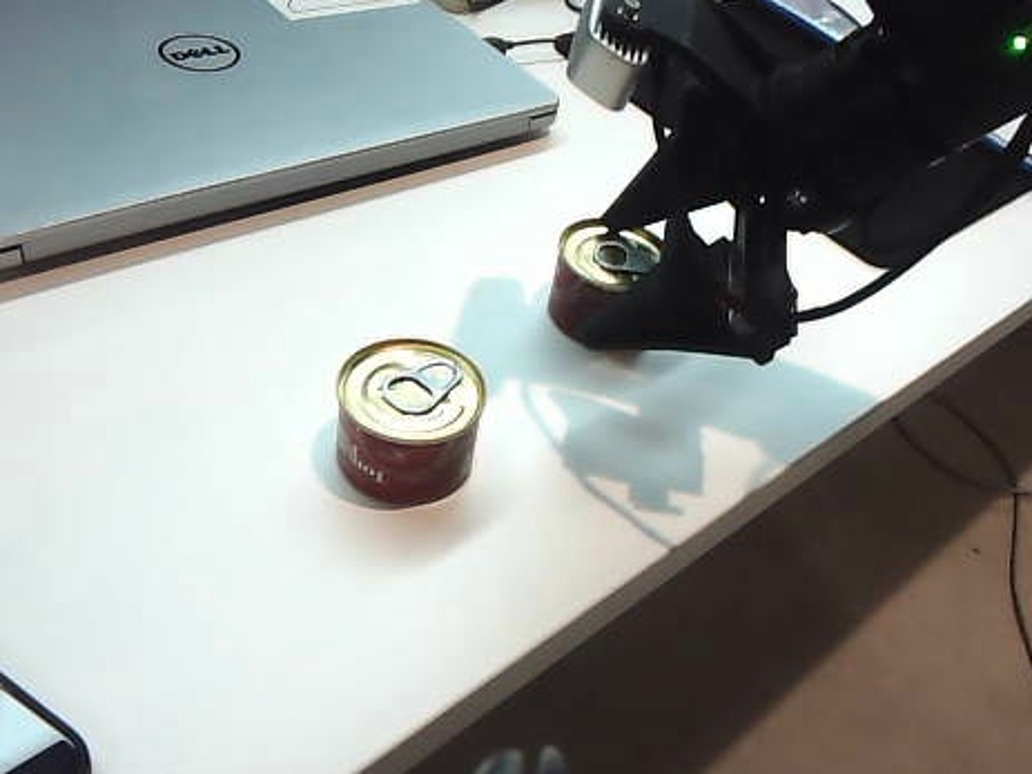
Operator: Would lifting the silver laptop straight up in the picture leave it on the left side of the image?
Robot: Yes.
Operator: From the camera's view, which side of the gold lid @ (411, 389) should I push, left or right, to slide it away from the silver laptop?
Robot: Left.
